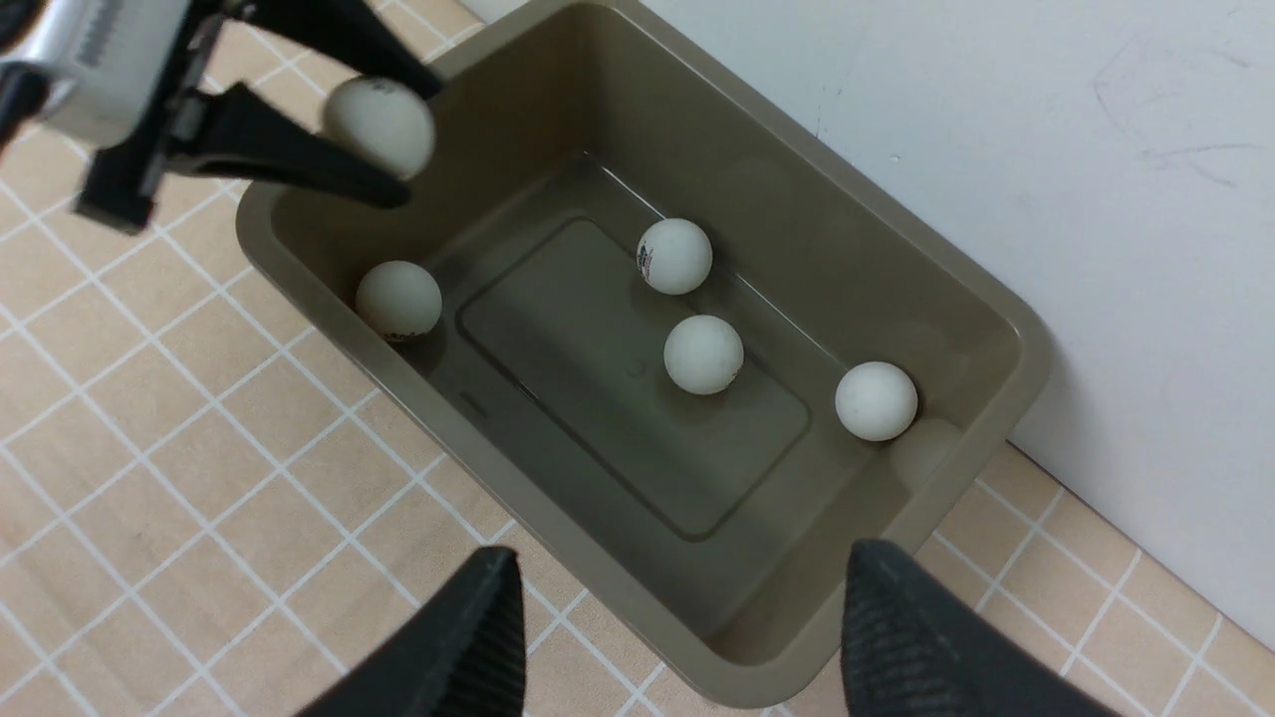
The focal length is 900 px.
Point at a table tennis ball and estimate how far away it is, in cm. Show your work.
Position in the image: (701, 347)
Edge pixels: (675, 326), (730, 382)
Apparent size = sqrt((730 - 675)^2 + (382 - 326)^2) = 78 px
True size: about 3.9 cm
Depth = focal length * true size / apparent size = 900 * 3.9 / 78 = 45.0 cm
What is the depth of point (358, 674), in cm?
8.5
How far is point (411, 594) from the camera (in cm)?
40.7
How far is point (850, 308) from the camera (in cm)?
46.1
